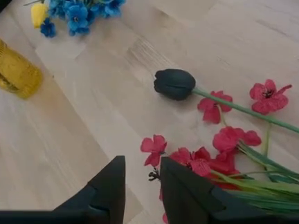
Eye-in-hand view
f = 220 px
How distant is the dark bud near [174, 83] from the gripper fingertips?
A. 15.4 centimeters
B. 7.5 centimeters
A.
